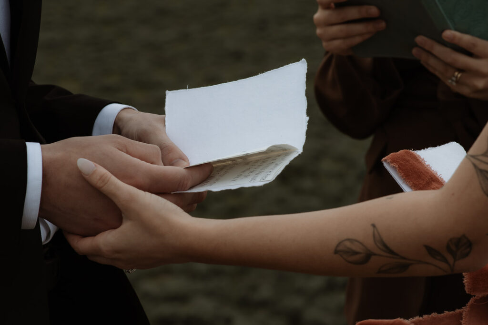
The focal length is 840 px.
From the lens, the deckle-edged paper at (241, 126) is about 91.2 centimetres away.
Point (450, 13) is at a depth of 98.9 centimetres.
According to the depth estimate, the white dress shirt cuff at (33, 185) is 82.0 centimetres from the camera.
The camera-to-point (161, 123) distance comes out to 98.1 centimetres.
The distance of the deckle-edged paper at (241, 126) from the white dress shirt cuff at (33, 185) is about 23.1 centimetres.
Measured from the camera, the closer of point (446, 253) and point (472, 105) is point (446, 253).
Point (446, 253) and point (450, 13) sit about 35.1 centimetres from each other.
